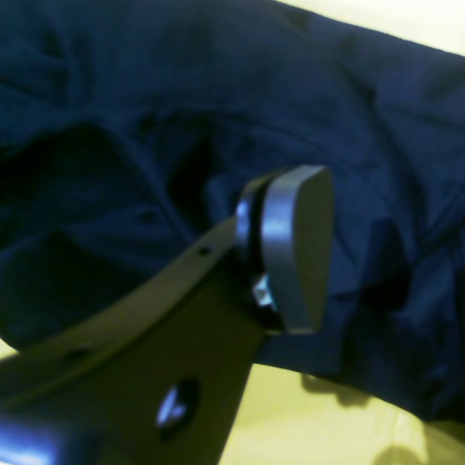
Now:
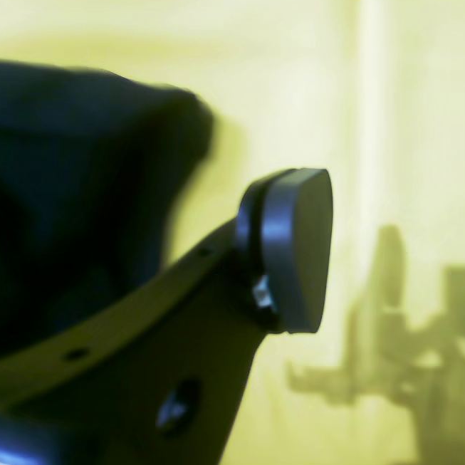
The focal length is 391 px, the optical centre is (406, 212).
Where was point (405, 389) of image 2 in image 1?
hidden
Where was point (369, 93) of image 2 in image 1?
out of view
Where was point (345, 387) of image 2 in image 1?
hidden
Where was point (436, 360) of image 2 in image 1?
out of view
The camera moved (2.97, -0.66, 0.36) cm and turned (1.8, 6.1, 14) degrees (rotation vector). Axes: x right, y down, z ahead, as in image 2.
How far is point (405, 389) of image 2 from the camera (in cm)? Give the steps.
Same point in image 1: hidden, so can't triangulate
Estimated depth ≈ 22.1 cm
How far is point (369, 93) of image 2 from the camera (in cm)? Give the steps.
Same point in image 1: out of view, so can't triangulate
Estimated depth ≈ 23.3 cm
